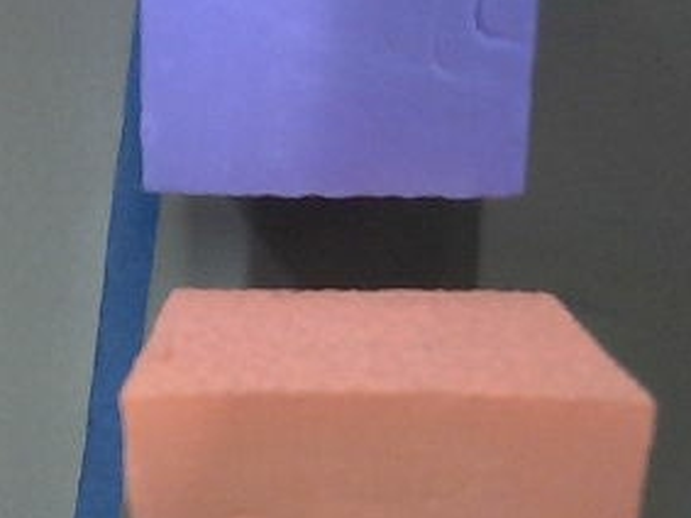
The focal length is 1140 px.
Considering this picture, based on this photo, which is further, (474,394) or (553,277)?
(553,277)

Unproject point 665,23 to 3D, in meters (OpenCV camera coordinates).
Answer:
(0.062, -0.045, 0.226)

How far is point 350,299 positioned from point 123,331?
9.0 cm

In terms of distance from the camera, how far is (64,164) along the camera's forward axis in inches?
9.15

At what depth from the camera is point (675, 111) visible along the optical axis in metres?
0.229

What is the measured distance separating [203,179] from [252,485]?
6.4 cm

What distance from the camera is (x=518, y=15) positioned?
16.8 centimetres

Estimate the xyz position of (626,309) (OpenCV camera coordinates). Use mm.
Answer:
(57, 10, 236)

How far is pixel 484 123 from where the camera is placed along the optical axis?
17.0 cm

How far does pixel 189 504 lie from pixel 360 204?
0.119 meters

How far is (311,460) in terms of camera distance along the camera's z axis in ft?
0.396

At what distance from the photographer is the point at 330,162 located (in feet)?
0.562

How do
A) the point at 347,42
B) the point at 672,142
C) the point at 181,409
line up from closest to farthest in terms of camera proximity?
the point at 181,409, the point at 347,42, the point at 672,142

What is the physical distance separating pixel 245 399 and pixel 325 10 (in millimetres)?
71

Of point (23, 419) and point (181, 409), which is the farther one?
point (23, 419)

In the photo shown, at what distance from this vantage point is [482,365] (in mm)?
132

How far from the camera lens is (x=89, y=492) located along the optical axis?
24.3 centimetres

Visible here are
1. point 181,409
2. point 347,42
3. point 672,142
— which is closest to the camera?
point 181,409

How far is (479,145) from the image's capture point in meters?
0.171

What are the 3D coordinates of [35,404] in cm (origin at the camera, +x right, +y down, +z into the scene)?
(-6.6, 3.1, 24.1)

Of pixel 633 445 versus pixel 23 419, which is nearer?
pixel 633 445

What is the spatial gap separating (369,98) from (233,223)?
71mm

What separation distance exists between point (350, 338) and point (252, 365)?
0.018m
